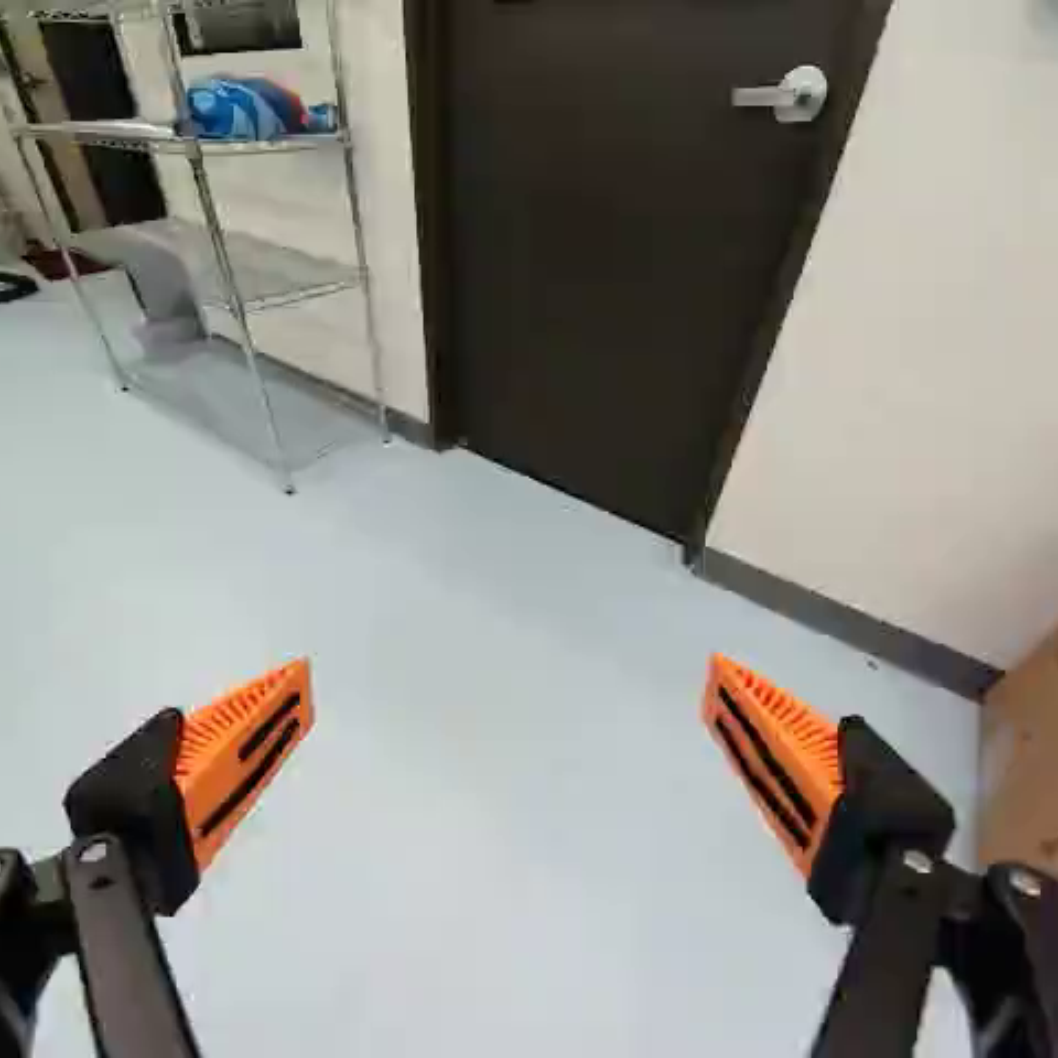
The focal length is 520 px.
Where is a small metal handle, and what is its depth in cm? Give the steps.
Location: (796, 100)
Edges: (732, 94), (827, 94)
Size in the image = 827 - 732 = 95 px
True size ≈ 15.1 cm
Distance = focal length × true size / size in the image = 520 × 15.1 / 95 = 82.7 cm
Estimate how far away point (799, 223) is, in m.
0.924
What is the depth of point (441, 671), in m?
1.167
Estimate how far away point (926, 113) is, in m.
0.756
